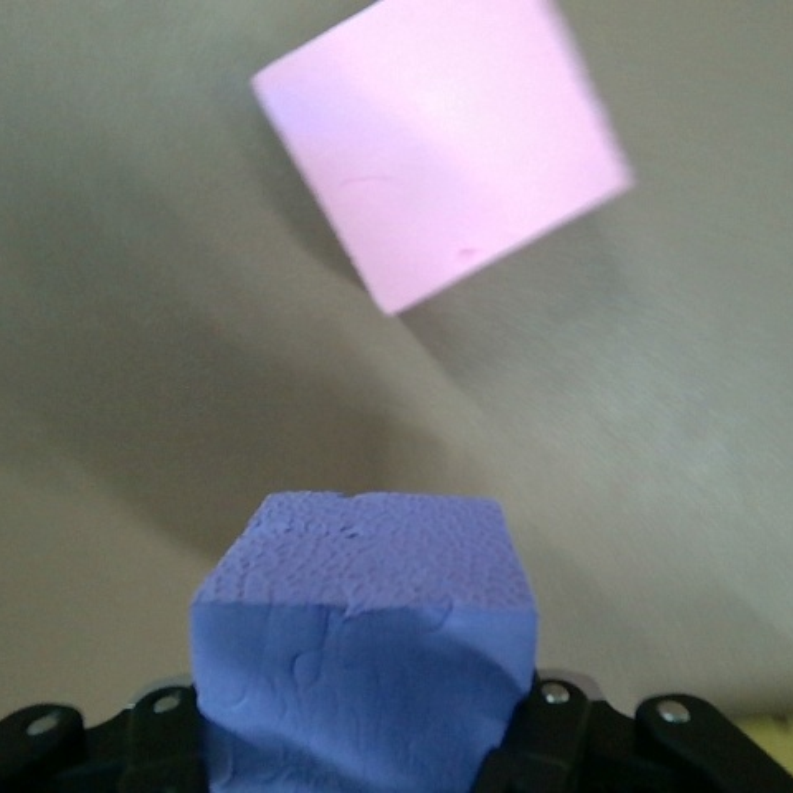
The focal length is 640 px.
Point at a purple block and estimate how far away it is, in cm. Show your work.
Location: (367, 623)
Edge pixels: (192, 642), (534, 642)
Size in pixels = 534 - 192 = 342 px
True size ≈ 5.5 cm
Distance = focal length * true size / size in pixels = 640 * 5.5 / 342 = 10.3 cm
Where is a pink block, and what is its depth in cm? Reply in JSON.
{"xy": [443, 124], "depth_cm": 13.7}
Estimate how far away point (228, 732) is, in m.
0.103
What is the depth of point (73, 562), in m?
0.216
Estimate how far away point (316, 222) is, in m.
0.197
